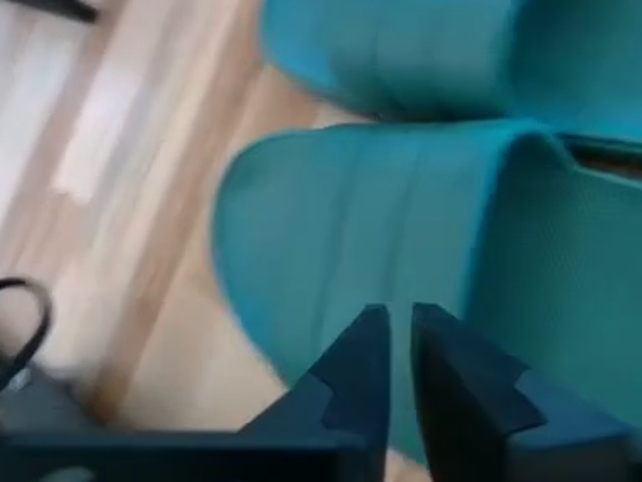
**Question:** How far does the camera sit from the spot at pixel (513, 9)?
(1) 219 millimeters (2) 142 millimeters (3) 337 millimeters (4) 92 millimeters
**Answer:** 2

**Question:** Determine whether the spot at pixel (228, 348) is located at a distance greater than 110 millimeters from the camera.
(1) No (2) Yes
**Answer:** 2

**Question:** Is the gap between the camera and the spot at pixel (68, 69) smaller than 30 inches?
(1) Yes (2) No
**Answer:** 1

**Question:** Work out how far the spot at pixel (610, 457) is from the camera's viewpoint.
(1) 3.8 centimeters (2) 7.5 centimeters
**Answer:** 1

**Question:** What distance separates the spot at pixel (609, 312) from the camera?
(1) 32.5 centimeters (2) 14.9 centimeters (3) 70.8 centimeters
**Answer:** 2

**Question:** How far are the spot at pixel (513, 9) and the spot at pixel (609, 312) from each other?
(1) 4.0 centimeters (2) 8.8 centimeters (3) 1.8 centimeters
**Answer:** 2

